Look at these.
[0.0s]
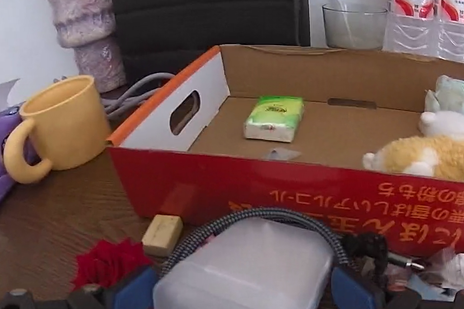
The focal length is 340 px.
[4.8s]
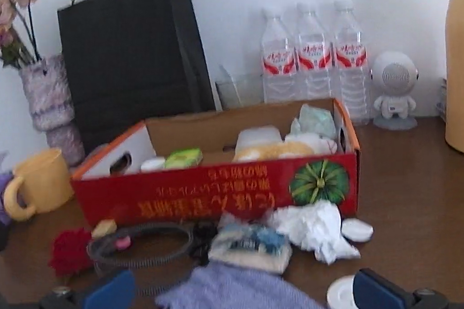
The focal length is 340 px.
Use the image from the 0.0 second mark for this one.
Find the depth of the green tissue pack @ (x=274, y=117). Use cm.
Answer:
33.1 cm
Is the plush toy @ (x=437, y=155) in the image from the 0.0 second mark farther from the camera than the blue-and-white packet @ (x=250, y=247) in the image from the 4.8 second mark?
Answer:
No
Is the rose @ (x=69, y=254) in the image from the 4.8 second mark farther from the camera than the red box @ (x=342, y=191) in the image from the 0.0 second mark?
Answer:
Yes
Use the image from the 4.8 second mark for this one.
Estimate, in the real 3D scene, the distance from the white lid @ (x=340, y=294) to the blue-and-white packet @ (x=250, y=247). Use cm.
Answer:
8.6 cm
